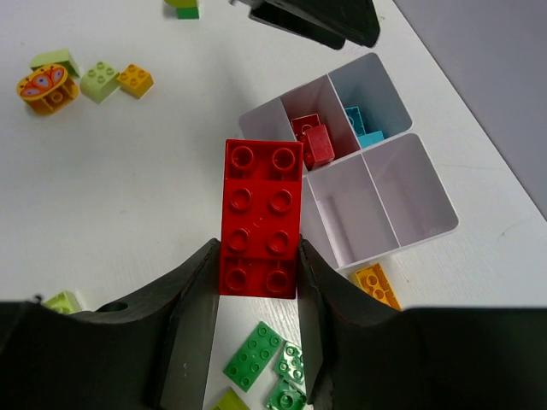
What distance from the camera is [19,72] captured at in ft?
1.477

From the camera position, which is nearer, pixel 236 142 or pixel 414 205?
pixel 236 142

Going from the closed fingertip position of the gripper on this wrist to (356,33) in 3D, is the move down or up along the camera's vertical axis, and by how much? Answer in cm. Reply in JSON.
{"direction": "up", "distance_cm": 12.9}

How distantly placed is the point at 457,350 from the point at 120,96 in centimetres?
50.4

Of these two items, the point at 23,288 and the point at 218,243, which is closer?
the point at 218,243

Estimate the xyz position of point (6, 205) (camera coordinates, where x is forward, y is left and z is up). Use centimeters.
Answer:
(38.6, 31.2, 0.5)

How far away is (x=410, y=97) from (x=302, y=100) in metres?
0.209

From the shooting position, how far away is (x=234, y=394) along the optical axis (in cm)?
33.1

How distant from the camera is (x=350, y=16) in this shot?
206 mm

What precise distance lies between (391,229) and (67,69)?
17.75 inches

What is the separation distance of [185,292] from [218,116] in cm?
39.3

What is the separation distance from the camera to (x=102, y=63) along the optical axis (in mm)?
440

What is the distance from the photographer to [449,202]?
27.8cm

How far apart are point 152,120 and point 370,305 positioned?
1.408 feet

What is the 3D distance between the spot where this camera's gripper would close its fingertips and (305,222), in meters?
0.218

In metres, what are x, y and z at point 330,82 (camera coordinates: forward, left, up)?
(0.339, -0.057, 0.130)

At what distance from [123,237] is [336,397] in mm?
366

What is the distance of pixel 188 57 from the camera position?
1.575 feet

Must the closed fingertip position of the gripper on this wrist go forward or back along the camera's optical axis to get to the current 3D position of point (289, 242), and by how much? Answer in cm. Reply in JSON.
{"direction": "back", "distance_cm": 1.9}

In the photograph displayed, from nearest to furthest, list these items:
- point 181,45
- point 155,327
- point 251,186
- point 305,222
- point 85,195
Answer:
point 155,327 < point 251,186 < point 305,222 < point 85,195 < point 181,45

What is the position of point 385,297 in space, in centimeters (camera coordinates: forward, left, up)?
(36.6, -12.2, -9.6)

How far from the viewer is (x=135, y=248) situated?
1.248 feet

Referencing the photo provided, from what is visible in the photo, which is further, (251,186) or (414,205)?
(414,205)

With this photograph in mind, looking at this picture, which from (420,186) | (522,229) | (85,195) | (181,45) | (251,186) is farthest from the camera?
(181,45)

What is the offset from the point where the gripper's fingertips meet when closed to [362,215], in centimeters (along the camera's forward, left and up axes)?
(19.2, -9.7, 1.1)

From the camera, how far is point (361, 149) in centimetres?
31.2

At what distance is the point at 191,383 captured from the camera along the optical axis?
0.303 ft
